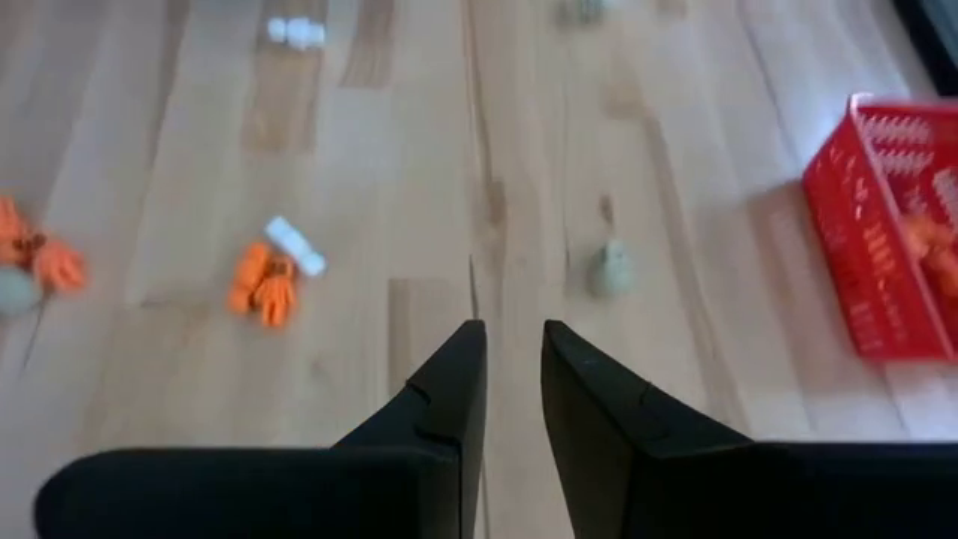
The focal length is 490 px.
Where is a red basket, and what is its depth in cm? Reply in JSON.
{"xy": [862, 178], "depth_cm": 26.2}
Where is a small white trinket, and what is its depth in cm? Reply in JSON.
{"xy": [285, 234], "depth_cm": 24.7}
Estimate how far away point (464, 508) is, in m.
0.07
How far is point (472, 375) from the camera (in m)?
0.08
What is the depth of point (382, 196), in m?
0.28
